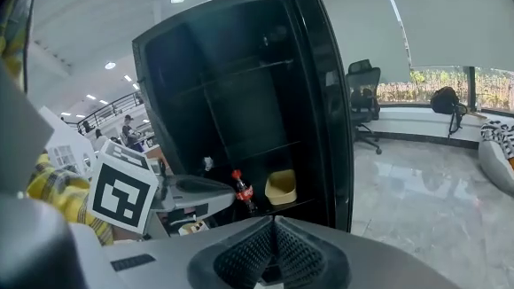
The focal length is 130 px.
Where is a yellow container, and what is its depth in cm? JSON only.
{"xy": [281, 188], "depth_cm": 51.2}
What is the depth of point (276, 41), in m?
0.254
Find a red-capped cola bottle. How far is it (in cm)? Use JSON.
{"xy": [244, 190], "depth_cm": 41.0}
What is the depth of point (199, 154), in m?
0.349
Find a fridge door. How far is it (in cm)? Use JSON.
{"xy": [323, 90], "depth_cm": 22.2}
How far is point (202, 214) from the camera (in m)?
0.167
